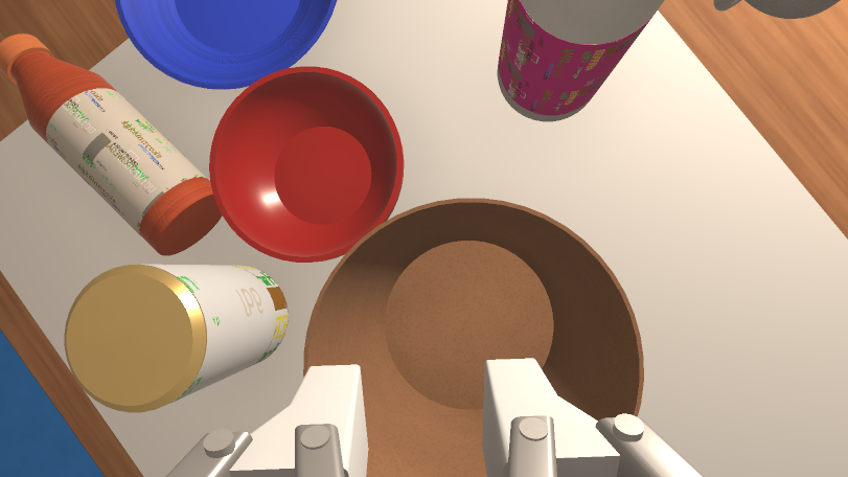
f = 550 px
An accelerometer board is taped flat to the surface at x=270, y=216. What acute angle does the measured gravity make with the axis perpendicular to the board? Roughly 44°
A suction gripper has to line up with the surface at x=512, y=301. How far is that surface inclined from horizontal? Roughly 0°
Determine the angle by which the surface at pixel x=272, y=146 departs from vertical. Roughly 53°
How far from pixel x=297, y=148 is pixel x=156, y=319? Roughly 15.8 cm
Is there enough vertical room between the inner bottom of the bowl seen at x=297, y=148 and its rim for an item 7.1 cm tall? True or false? False
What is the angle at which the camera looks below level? Roughly 85°
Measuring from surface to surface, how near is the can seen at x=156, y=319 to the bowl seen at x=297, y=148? Roughly 1.6 cm
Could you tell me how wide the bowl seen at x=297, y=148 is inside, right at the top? Roughly 10.8 cm
